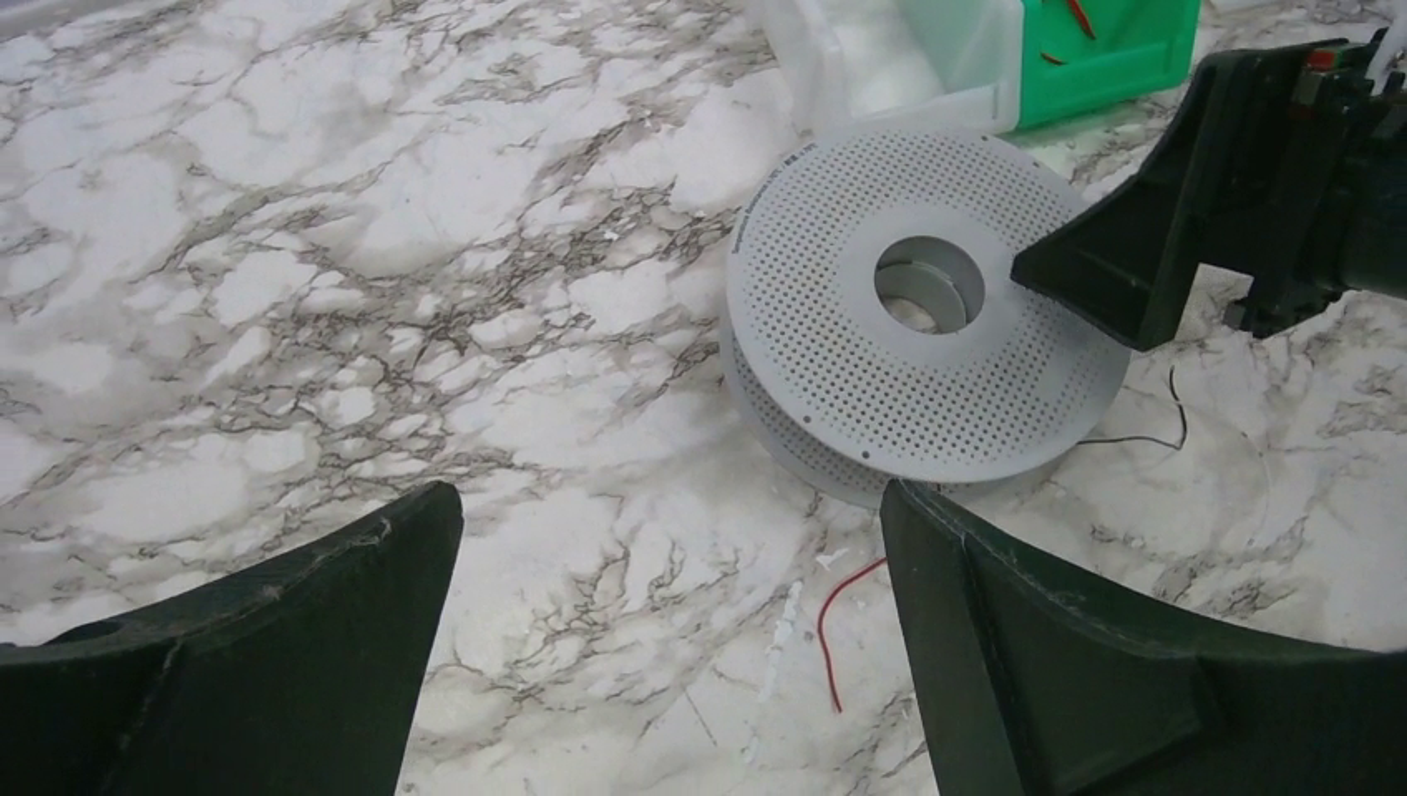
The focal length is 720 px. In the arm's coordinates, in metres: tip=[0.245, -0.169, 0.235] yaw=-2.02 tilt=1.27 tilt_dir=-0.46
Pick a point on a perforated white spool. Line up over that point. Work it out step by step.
Perforated white spool: pixel (954, 407)
Where the gripper would land: (677, 619)
Offset right in the image: about 0.125 m
Offset up in the image: about 0.085 m
Image right, in the arm's axes = (cos(yaw), sin(yaw)) = (cos(-2.02), sin(-2.02)) = (-0.434, -0.901)
Image up, in the arm's axes = (-sin(yaw), cos(yaw)) = (0.901, -0.434)
Move = offset right * image right + offset up * image up = 0.125 * (-0.434, -0.901) + 0.085 * (0.901, -0.434) = (0.022, -0.150) m
Goal = tip + move = (0.245, -0.169) + (0.022, -0.150) = (0.267, -0.319) m
Length of the move = sqrt(0.022^2 + (-0.150)^2) = 0.152 m
Lined up before moving (within 0.02 m)? 0.152 >= 0.02, so no
